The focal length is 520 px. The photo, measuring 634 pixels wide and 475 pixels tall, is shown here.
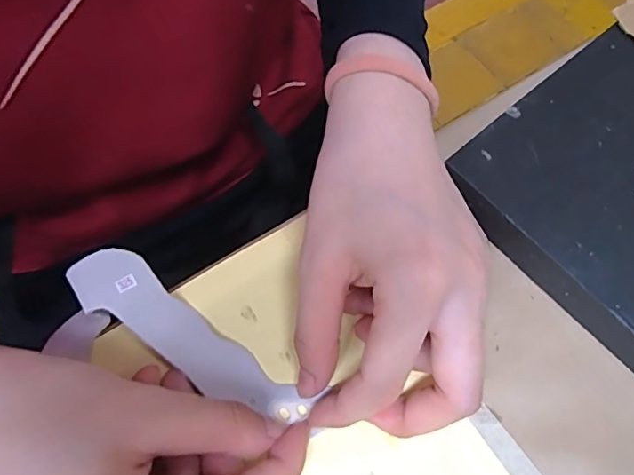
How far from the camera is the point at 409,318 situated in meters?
0.180

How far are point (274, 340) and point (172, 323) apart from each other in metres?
0.042

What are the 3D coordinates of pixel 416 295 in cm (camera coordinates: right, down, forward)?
(3.6, 2.0, 17.9)

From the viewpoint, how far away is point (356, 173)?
0.662ft

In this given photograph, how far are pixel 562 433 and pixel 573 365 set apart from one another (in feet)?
0.096

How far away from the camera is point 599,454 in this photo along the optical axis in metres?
0.202

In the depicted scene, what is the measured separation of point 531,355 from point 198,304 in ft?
0.488

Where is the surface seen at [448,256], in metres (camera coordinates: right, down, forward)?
(0.049, 0.007, 0.185)

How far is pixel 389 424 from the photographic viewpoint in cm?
20.6

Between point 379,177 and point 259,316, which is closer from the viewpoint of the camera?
point 379,177

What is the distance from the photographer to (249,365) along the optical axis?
0.232m

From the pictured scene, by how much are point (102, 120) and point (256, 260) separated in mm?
109

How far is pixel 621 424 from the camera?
20.4 centimetres

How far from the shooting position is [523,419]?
0.211m

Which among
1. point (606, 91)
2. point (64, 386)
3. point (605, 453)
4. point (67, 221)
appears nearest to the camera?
point (64, 386)

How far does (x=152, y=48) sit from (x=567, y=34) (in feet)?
4.058

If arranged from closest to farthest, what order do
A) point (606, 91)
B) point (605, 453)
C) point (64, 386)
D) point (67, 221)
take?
point (64, 386), point (605, 453), point (606, 91), point (67, 221)

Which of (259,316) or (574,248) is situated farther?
(259,316)

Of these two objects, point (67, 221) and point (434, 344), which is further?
point (67, 221)

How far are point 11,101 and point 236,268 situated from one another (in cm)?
12.4

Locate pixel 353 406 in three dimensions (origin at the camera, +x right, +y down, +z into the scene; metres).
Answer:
(0.015, 0.061, 0.194)

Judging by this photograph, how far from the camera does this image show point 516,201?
0.727ft

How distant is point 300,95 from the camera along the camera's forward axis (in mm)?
415
